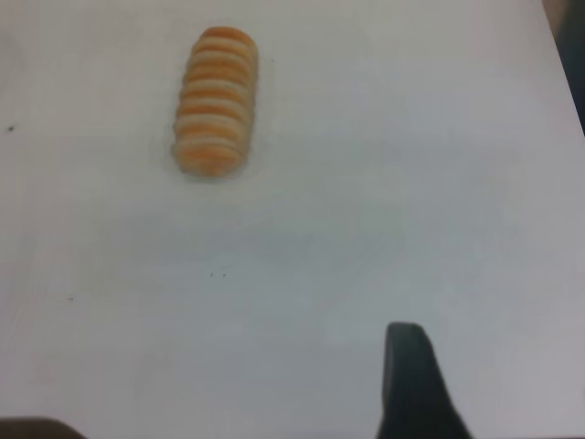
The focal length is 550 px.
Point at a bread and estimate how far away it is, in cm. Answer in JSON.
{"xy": [215, 101], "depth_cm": 45.9}
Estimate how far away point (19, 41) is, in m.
0.538
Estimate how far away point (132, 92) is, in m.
0.516
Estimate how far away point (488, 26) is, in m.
0.558
